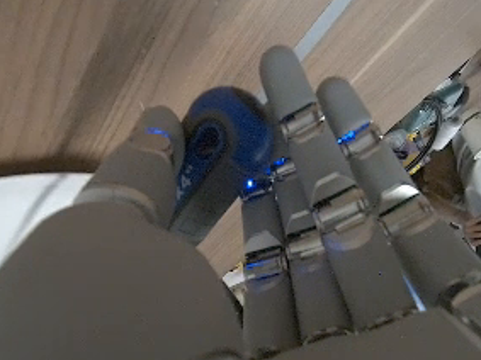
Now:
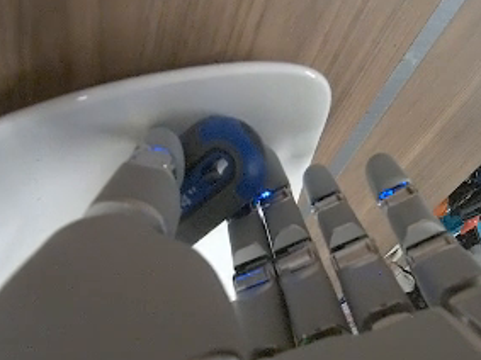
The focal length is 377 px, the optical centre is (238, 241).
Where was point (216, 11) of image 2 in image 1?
[78, 144]
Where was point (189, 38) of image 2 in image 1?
[62, 153]
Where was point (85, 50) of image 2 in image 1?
[4, 154]
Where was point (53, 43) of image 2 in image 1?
out of view
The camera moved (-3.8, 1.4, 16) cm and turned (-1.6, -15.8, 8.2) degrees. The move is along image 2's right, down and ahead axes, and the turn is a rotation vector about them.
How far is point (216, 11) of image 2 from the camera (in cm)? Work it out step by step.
In image 1: (78, 144)
Lens distortion: small, but non-square pixels can throw off triangulation
Estimated depth ≈ 13.2 cm
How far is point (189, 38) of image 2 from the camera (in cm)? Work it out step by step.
In image 1: (62, 153)
Lens distortion: small, but non-square pixels can throw off triangulation
Estimated depth ≈ 13.5 cm
